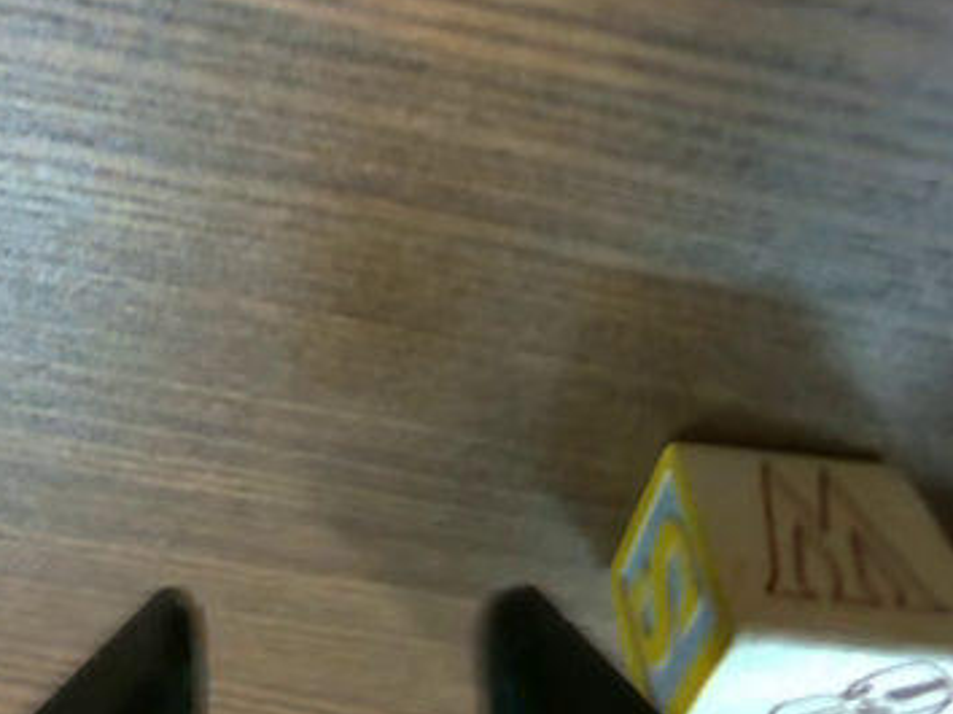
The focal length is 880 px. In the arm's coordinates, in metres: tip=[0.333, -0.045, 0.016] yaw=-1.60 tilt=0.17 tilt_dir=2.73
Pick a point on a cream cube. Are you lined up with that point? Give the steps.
Cream cube: at (811, 631)
Where the gripper would land: (364, 450)
Error right in the image ≈ 0.049 m
Error up in the image ≈ 0.002 m
Image right, in the arm's axes = (cos(yaw), sin(yaw)) = (cos(-1.60), sin(-1.60)) = (-0.029, -1.000)
Image up, in the arm's axes = (-sin(yaw), cos(yaw)) = (1.000, -0.029)
Move = error right · image right + error up · image up = 0.049 · (-0.029, -1.000) + 0.002 · (1.000, -0.029) = (0.001, -0.049) m
Target = tip + move = (0.333, -0.045) + (0.001, -0.049) = (0.334, -0.094) m
Length of the move = √(0.001² + (-0.049)²) = 0.049 m
Lined up (within 0.02 m)? 0.049 ≥ 0.02, so no
